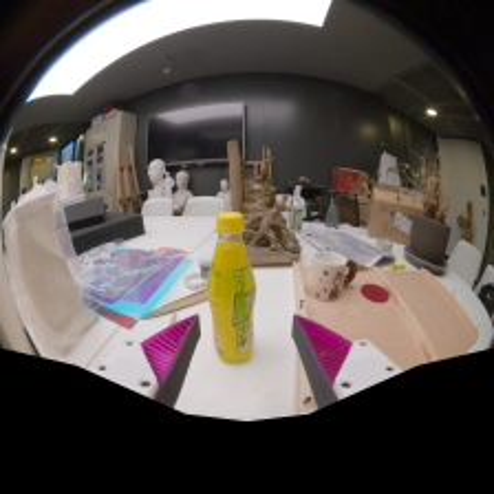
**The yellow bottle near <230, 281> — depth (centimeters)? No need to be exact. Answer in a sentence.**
The distance from the camera to the yellow bottle near <230, 281> is 21 centimetres.

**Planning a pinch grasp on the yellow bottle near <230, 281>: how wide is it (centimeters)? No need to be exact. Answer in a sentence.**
The true width of the yellow bottle near <230, 281> is 5 centimetres.

